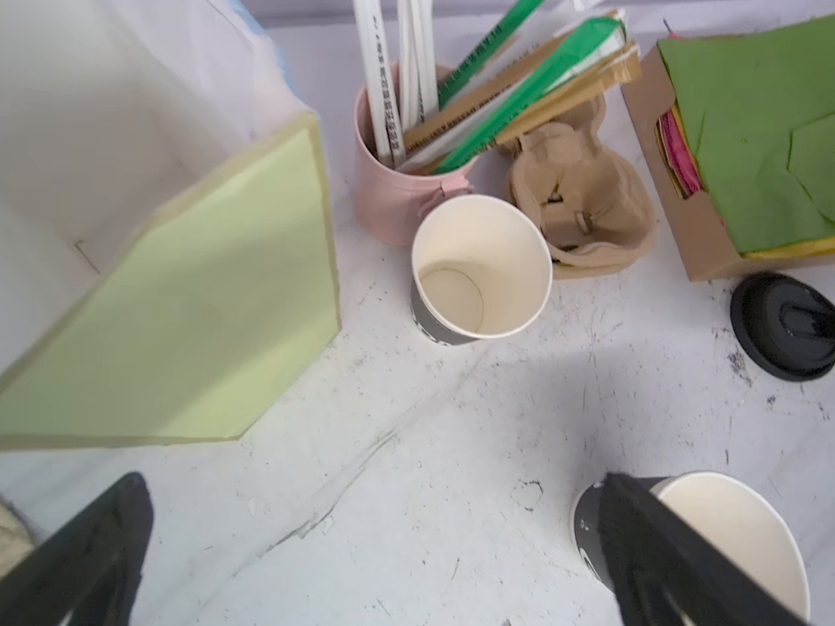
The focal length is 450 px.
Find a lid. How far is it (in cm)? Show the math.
Pixel: (787, 325)
Opposite edges: (762, 367), (806, 285)
Size in the image = √((806 - 762)² + (367 - 285)²) = 93 px
Physical size ≈ 8.2 cm
Distance from the camera = focal length × physical size / size in the image = 450 × 8.2 / 93 = 39.7 cm
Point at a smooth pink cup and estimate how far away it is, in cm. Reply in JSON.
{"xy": [394, 198], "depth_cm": 32.2}
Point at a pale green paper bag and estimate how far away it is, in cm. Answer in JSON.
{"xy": [208, 320], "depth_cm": 15.9}
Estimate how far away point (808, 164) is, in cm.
40.1
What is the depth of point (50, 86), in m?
0.277
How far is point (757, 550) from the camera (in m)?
0.256
